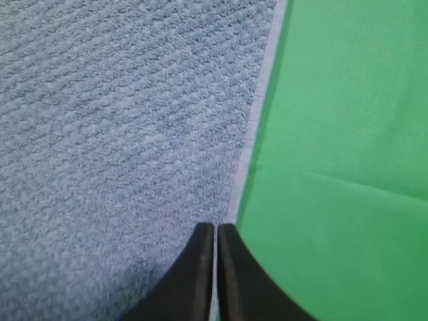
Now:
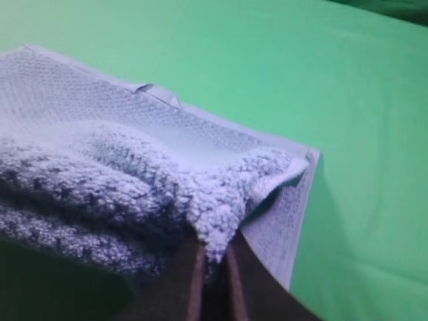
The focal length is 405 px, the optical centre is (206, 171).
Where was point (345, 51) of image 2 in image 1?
out of view
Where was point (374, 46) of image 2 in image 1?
out of view
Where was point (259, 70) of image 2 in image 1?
out of view
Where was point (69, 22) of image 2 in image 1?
out of view
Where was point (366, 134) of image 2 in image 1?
out of view
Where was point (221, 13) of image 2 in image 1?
out of view
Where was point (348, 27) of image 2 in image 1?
out of view
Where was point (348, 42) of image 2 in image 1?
out of view
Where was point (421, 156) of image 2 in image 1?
out of view
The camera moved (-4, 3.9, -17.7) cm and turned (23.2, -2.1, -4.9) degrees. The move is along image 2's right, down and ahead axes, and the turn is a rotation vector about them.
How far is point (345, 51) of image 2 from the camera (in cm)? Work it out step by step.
In image 1: out of view, so can't triangulate
Depth ~ 53.7 cm
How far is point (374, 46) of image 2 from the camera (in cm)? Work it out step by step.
In image 1: out of view, so can't triangulate
Depth ~ 54.1 cm
